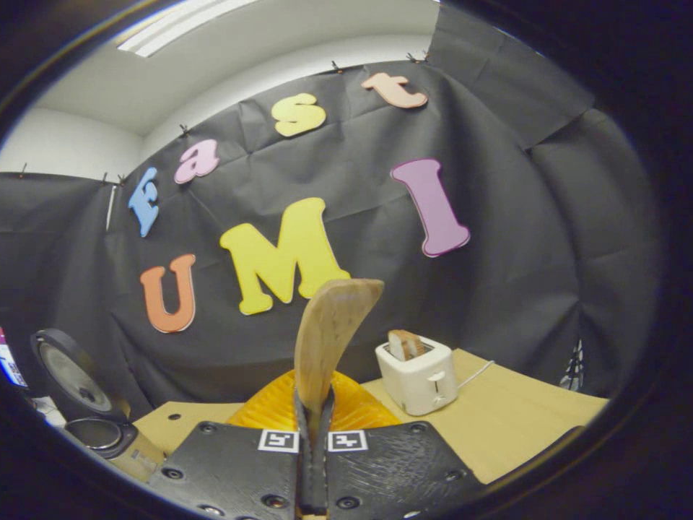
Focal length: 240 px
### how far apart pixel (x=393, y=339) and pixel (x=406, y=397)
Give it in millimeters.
172 mm

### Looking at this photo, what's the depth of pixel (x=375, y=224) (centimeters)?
63.3 cm

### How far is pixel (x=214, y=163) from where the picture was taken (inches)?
30.2 in

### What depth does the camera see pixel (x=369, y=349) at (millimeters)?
613 mm

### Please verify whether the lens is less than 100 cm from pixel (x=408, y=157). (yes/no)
yes

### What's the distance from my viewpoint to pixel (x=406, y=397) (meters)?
0.404 m

